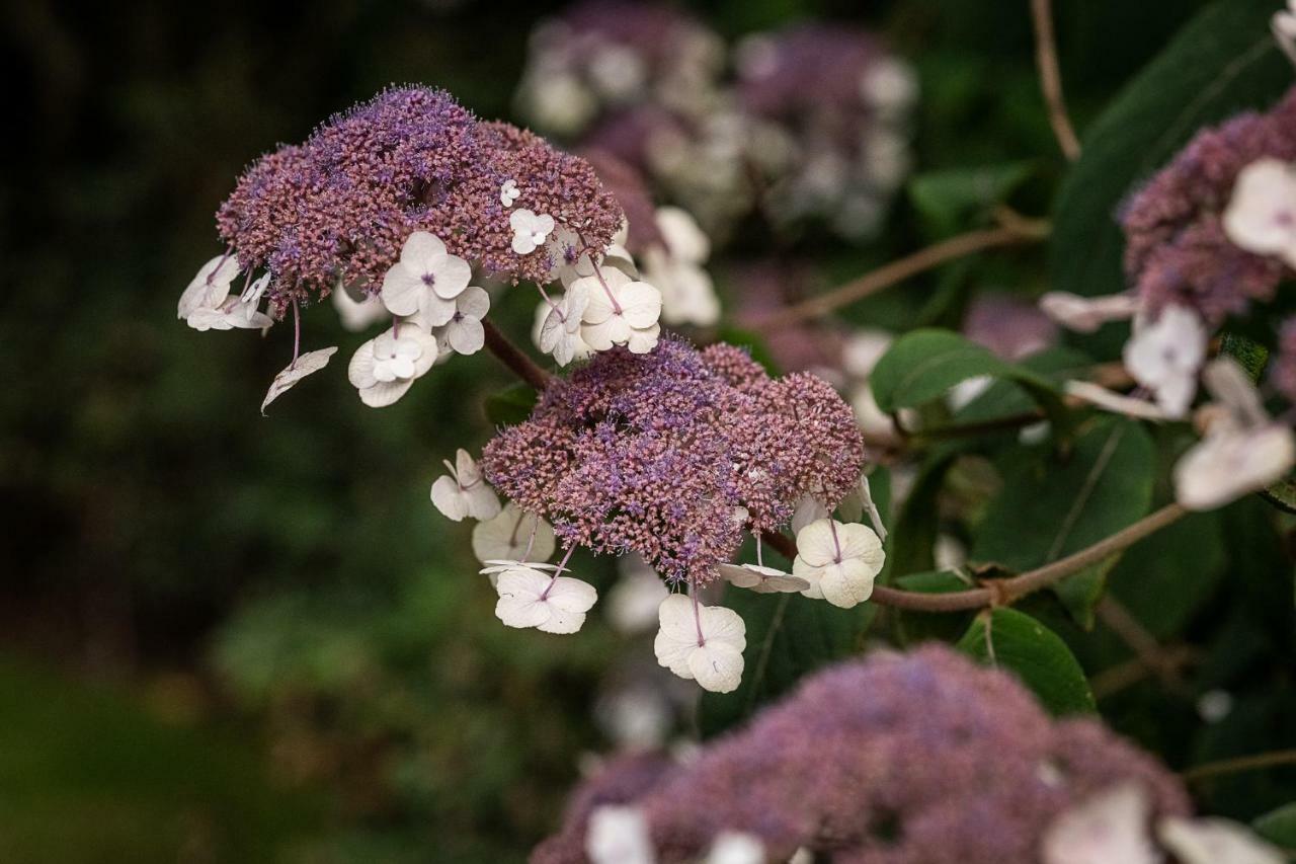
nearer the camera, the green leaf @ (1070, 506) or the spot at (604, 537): The spot at (604, 537)
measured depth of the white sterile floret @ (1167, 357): 46.2 cm
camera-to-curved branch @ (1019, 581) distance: 55.4 cm
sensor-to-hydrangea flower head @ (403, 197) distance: 52.6 cm
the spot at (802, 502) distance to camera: 53.5 cm
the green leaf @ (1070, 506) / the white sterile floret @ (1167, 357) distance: 16.8 cm
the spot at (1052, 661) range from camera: 53.0 cm
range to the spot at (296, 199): 52.9 cm
